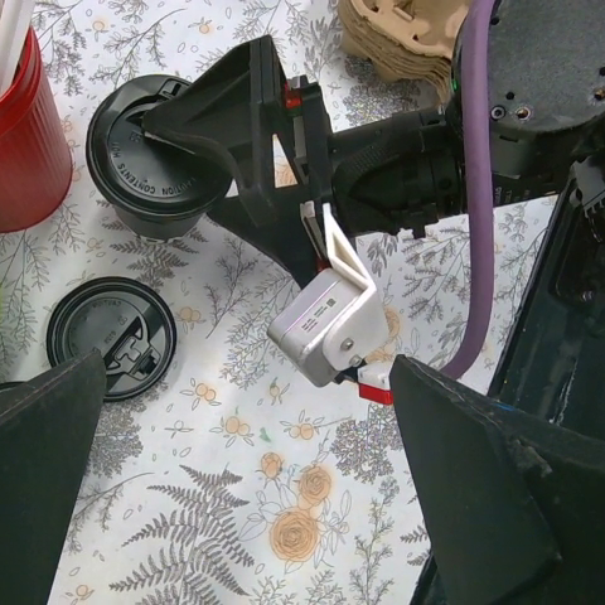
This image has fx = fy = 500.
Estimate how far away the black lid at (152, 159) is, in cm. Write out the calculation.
True size ≈ 8.3 cm
Edges: (120, 87), (179, 217)
Size in the image = √((179 - 120)² + (217 - 87)²) = 143 px
Depth = focal length × true size / size in the image = 500 × 8.3 / 143 = 29.0 cm
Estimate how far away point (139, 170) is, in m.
0.28
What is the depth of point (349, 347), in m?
0.21
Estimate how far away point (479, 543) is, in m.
0.09
